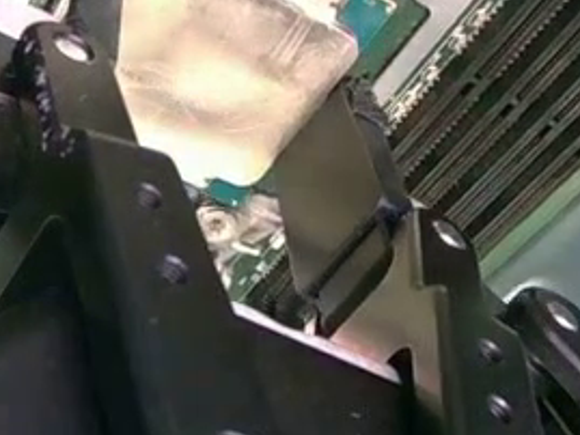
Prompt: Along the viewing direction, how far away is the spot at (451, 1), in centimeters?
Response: Approx. 15.6 centimeters

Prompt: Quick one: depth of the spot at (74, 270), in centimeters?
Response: Approx. 8.1 centimeters

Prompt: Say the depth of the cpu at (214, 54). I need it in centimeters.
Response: Approx. 14.3 centimeters

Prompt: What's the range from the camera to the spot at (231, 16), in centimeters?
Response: Approx. 13.9 centimeters

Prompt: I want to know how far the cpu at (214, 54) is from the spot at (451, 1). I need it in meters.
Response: Approx. 0.045 meters

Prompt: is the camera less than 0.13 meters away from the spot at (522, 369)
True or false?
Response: True

